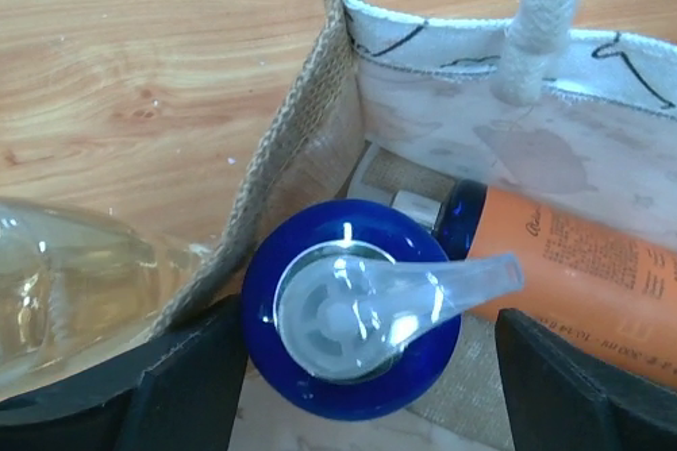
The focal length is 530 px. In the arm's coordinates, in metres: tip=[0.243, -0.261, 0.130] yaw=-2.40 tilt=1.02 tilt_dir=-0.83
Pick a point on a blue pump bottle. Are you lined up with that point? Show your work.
Blue pump bottle: pixel (347, 313)
Going straight down, the gripper lands at: (373, 316)
Gap right in the picture ≈ -0.004 m
Gap up in the picture ≈ 0.000 m
Picture right, in the arm's axes = (cos(yaw), sin(yaw)) = (cos(-2.40), sin(-2.40)) = (-0.737, -0.675)
Picture up, in the arm's axes = (-sin(yaw), cos(yaw)) = (0.675, -0.737)
Move = gap right * picture right + gap up * picture up = -0.004 * (-0.737, -0.675) + 0.000 * (0.675, -0.737) = (0.003, 0.003) m
Goal = tip + move = (0.243, -0.261) + (0.003, 0.003) = (0.246, -0.258) m
Length of the move = sqrt(0.003^2 + 0.003^2) = 0.004 m
Lined up (within 0.02 m)? 0.004 < 0.02, so yes
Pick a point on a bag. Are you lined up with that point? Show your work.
Bag: pixel (638, 70)
Going straight down, the gripper lands at: (373, 316)
Gap right in the picture ≈ 0.067 m
Gap up in the picture ≈ 0.063 m
Picture right, in the arm's axes = (cos(yaw), sin(yaw)) = (cos(-2.40), sin(-2.40)) = (-0.737, -0.675)
Picture up, in the arm's axes = (-sin(yaw), cos(yaw)) = (0.675, -0.737)
Move = gap right * picture right + gap up * picture up = 0.067 * (-0.737, -0.675) + 0.063 * (0.675, -0.737) = (-0.007, -0.092) m
Goal = tip + move = (0.243, -0.261) + (-0.007, -0.092) = (0.236, -0.353) m
Length of the move = sqrt((-0.007)^2 + (-0.092)^2) = 0.092 m
Lined up (within 0.02 m)? 0.092 >= 0.02, so no
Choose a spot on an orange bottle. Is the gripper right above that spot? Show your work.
Orange bottle: pixel (611, 295)
Going straight down, the gripper lands at: (373, 316)
Gap right in the picture ≈ 0.094 m
Gap up in the picture ≈ 0.011 m
Picture right, in the arm's axes = (cos(yaw), sin(yaw)) = (cos(-2.40), sin(-2.40)) = (-0.737, -0.675)
Picture up, in the arm's axes = (-sin(yaw), cos(yaw)) = (0.675, -0.737)
Move = gap right * picture right + gap up * picture up = 0.094 * (-0.737, -0.675) + 0.011 * (0.675, -0.737) = (-0.062, -0.072) m
Goal = tip + move = (0.243, -0.261) + (-0.062, -0.072) = (0.181, -0.333) m
Length of the move = sqrt((-0.062)^2 + (-0.072)^2) = 0.095 m
Lined up (within 0.02 m)? 0.095 >= 0.02, so no
